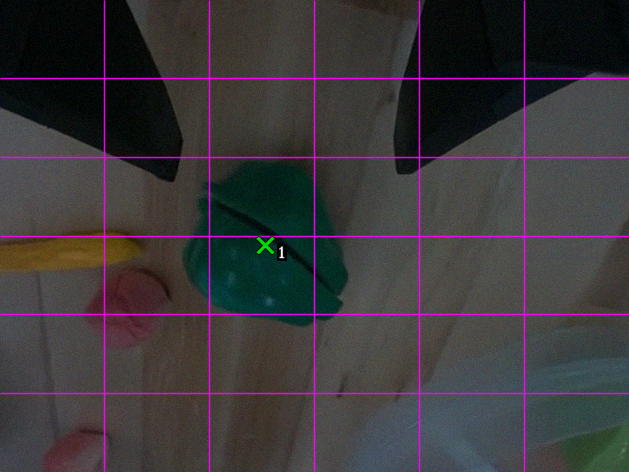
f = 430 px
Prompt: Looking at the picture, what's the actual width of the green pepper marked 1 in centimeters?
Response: 4.6 cm

